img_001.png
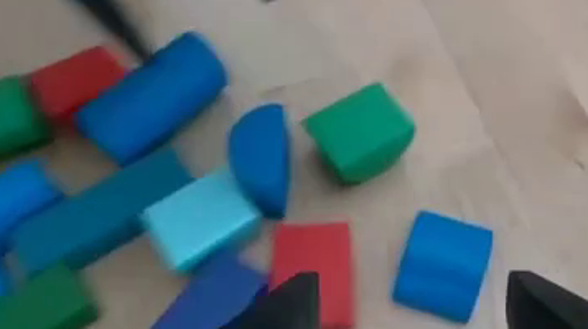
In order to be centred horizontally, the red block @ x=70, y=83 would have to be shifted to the right.
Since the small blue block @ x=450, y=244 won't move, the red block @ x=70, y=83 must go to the right in the image to meet it.
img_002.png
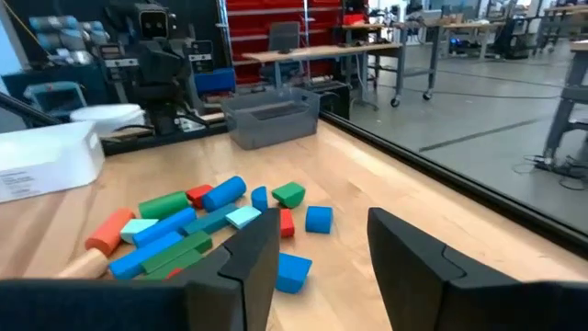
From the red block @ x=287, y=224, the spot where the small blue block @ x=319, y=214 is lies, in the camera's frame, 38 millimeters right, 9 millimeters up and 18 millimeters forward.
